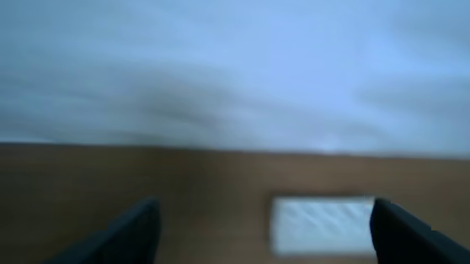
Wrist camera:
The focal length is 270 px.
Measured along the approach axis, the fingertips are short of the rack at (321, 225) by 20.4 centimeters.
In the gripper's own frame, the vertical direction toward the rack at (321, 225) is down.
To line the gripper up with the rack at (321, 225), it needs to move 7.4 centimeters to the right.
